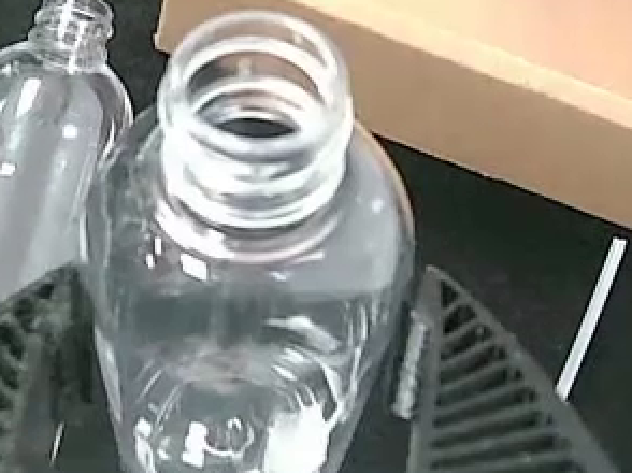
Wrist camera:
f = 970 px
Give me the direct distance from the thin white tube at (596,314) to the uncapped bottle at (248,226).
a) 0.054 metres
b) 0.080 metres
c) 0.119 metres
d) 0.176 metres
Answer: d)
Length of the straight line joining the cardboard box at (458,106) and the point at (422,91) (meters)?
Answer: 0.009 metres.
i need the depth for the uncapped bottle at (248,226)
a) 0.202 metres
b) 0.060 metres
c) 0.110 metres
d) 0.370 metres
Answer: c)
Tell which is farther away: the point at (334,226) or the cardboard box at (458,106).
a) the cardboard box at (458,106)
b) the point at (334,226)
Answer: a)
